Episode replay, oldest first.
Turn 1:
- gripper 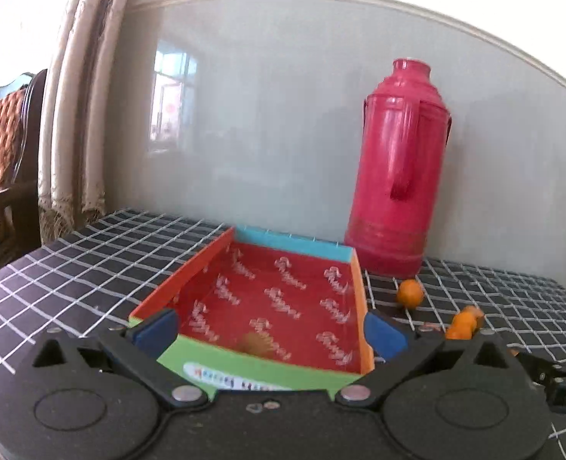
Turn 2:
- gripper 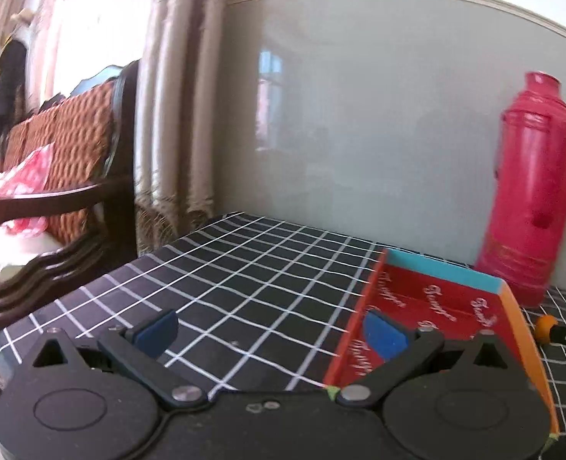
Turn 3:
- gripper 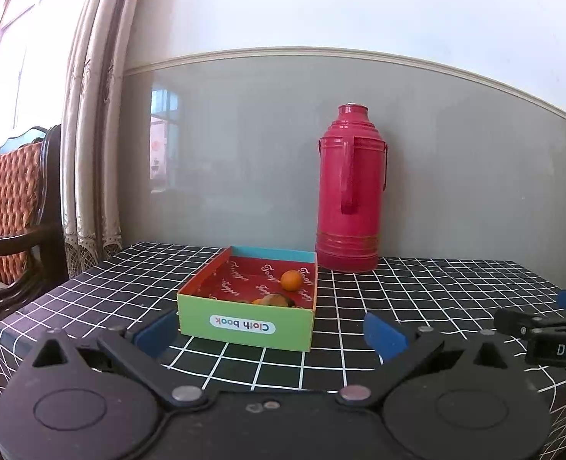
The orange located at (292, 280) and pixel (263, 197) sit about 31.7 cm from each other.
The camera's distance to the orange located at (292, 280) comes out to 47.5 cm.
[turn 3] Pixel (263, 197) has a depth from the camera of 73.5 cm.
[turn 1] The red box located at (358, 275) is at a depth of 29.2 cm.
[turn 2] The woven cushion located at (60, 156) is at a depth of 69.2 cm.
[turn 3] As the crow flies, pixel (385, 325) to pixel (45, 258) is 91.2 cm.
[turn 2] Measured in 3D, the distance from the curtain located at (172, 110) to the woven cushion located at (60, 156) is 52.2 cm.
